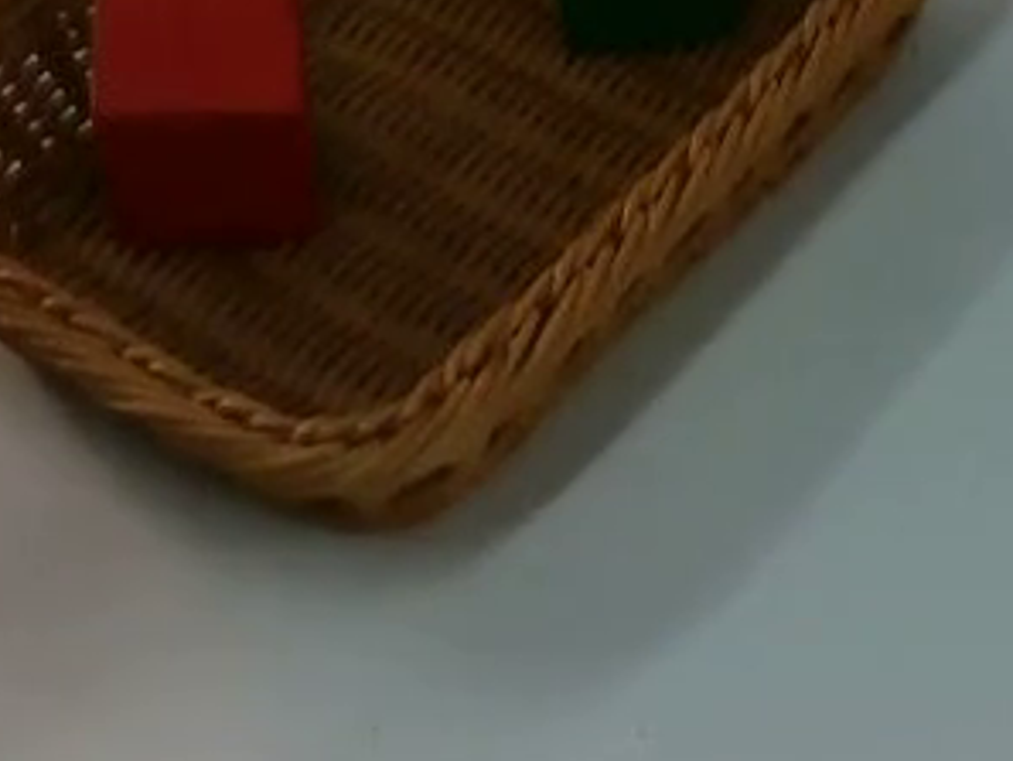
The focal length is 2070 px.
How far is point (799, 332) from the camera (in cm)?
52.4
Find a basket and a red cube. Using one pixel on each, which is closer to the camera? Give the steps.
Basket: pixel (520, 189), depth ≈ 54.5 cm
Red cube: pixel (202, 114), depth ≈ 49.1 cm
Compare the depths: 49.1 < 54.5
Closer to the camera: red cube
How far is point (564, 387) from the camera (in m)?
0.499
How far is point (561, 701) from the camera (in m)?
0.453
